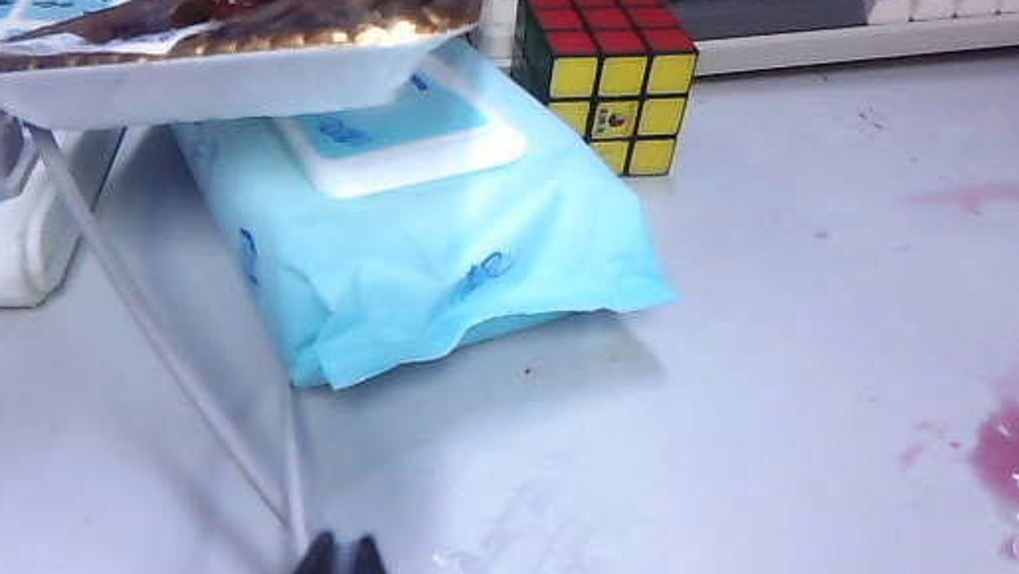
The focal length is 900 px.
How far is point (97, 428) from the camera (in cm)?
25.2
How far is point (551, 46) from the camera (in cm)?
32.9
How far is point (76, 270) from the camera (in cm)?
30.2
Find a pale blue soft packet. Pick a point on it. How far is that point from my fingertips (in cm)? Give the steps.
Where the fingertips would meet: pixel (344, 542), depth: about 9.5 cm
Pale blue soft packet: pixel (372, 284), depth: about 23.7 cm
Ahead = object depth - fingertip depth = 23.7 - 9.5 = 14.2 cm
Right of the fingertips: about -0.6 cm
Down from the fingertips: about -1.1 cm
Straight-line distance = sqrt(ahead^2 + right^2 + down^2) = sqrt(14.2^2 + (-0.6)^2 + (-1.1)^2) = 14.3 cm
